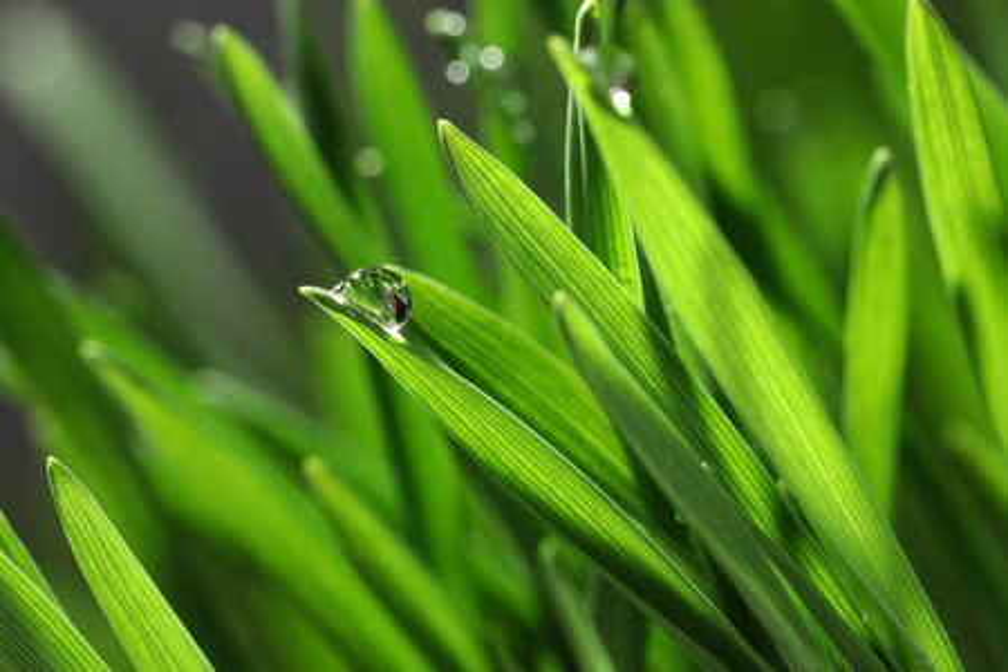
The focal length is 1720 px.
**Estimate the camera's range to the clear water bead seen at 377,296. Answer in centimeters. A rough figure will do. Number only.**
9

